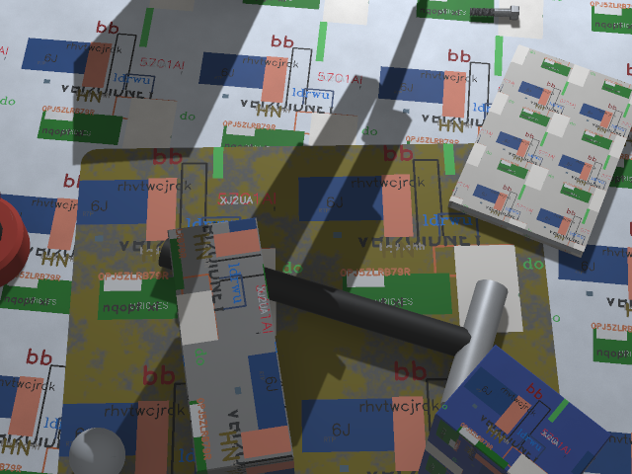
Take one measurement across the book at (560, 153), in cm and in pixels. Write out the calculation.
Physical size ≈ 12.1 cm
Endpoints: (483, 124), (613, 174)
Size in the image = √((613 − 483)² + (174 − 124)²) = 139 px
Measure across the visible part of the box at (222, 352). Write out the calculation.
Physical size ≈ 5.8 cm
Endpoints: (183, 358), (276, 345)
Size in the image = √((276 − 183)² + (358 − 345)²) = 94 px
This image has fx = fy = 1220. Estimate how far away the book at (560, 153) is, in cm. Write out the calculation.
Depth = focal length × physical size / size in the image = 1220 × 12.1 / 139 = 106.2 cm
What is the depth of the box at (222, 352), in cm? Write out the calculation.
Depth = focal length × physical size / size in the image = 1220 × 5.8 / 94 = 75.3 cm
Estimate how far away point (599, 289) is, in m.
1.026
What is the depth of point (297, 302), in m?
0.999
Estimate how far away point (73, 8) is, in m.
1.151
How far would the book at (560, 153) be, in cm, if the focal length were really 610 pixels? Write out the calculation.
Depth = focal length × physical size / size in the image = 610 × 12.1 / 139 = 53.1 cm
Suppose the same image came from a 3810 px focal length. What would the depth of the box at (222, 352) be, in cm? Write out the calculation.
Depth = focal length × physical size / size in the image = 3810 × 5.8 / 94 = 235.1 cm
